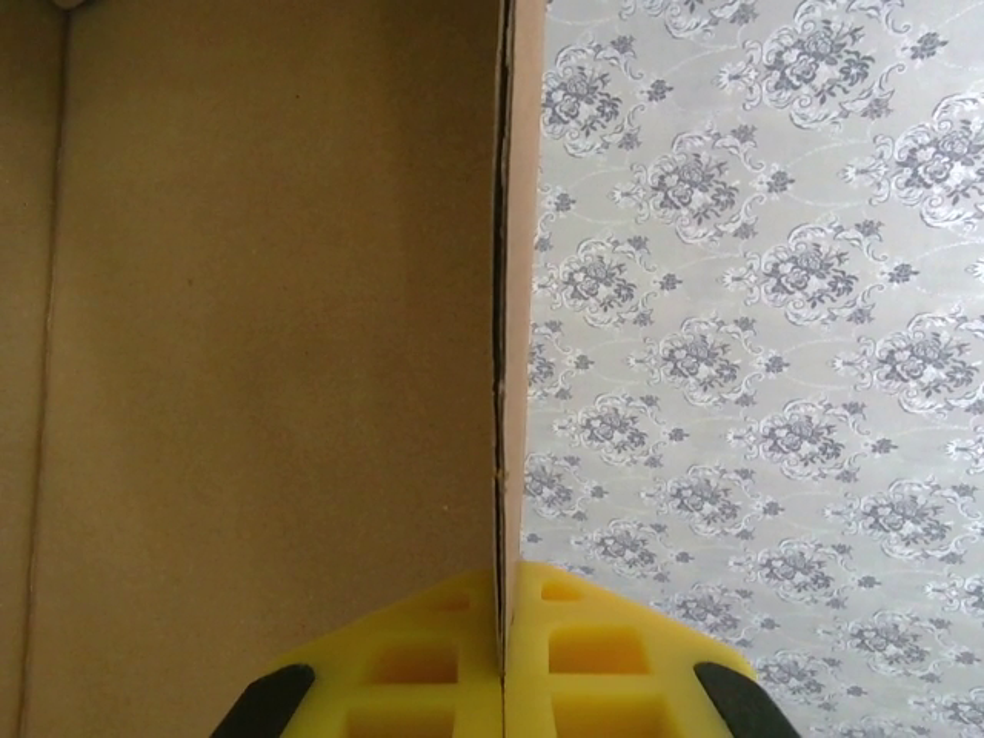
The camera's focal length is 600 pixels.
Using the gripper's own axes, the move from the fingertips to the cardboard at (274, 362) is 2.0 inches left, 0.6 inches up and 2.3 inches forward.
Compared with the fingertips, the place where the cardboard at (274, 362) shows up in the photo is higher.
